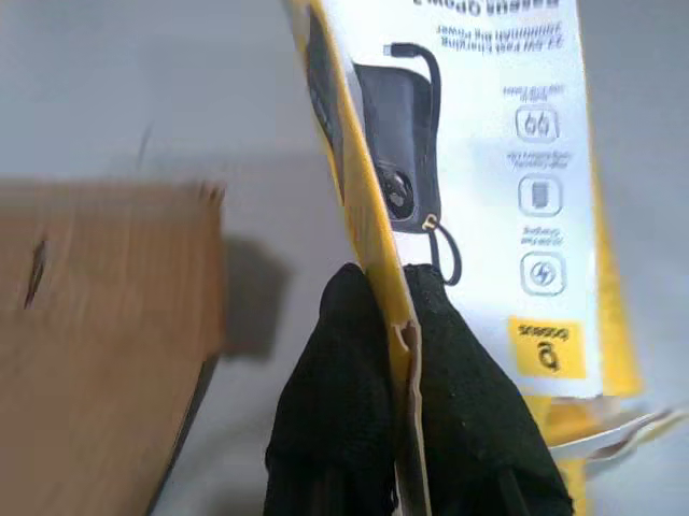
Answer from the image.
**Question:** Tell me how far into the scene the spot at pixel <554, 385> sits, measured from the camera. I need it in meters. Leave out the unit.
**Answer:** 0.111

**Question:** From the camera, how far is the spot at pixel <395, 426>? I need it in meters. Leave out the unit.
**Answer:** 0.067

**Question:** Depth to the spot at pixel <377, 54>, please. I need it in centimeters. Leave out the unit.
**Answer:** 11.9

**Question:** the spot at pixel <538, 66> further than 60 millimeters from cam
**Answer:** Yes

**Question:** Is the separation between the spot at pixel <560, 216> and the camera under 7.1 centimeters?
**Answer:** No

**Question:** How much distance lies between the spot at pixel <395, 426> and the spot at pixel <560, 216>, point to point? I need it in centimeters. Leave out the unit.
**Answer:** 8.2

